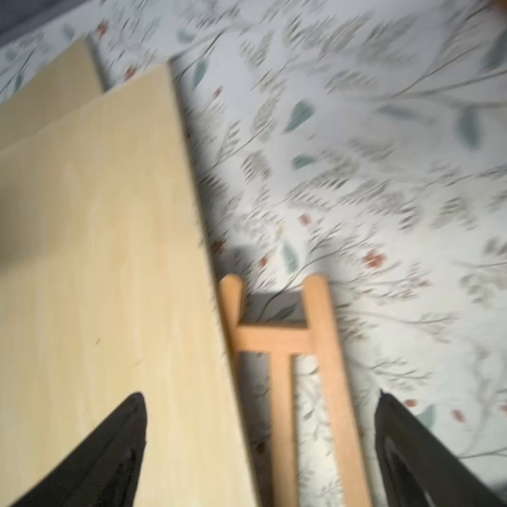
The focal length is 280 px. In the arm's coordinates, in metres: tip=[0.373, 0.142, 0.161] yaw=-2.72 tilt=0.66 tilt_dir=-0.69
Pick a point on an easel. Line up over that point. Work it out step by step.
Easel: pixel (286, 340)
Where the gripper would land: (318, 344)
Error right in the image ≈ -0.024 m
Error up in the image ≈ 0.000 m
Image right, in the arm's axes = (cos(yaw), sin(yaw)) = (cos(-2.72), sin(-2.72)) = (-0.912, -0.409)
Image up, in the arm's axes = (-sin(yaw), cos(yaw)) = (0.409, -0.912)
Move = error right × image right + error up × image up = -0.024 × (-0.912, -0.409) + 0.000 × (0.409, -0.912) = (0.022, 0.010) m
New position = tip + move = (0.373, 0.142) + (0.022, 0.010) = (0.395, 0.152) m
Distance to move = √(0.022² + 0.010²) = 0.024 m
Already lined up (within 0.02 m)? 0.024 ≥ 0.02, so no
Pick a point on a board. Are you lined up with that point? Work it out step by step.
Board: pixel (72, 277)
Where the gripper would land: (318, 344)
Error right in the image ≈ -0.233 m
Error up in the image ≈ 0.045 m
Image right, in the arm's axes = (cos(yaw), sin(yaw)) = (cos(-2.72), sin(-2.72)) = (-0.912, -0.409)
Image up, in the arm's axes = (-sin(yaw), cos(yaw)) = (0.409, -0.912)
Move = error right × image right + error up × image up = -0.233 × (-0.912, -0.409) + 0.045 × (0.409, -0.912) = (0.231, 0.054) m
New position = tip + move = (0.373, 0.142) + (0.231, 0.054) = (0.604, 0.196) m
Distance to move = √(0.231² + 0.054²) = 0.237 m
Lined up (within 0.02 m)? 0.237 ≥ 0.02, so no
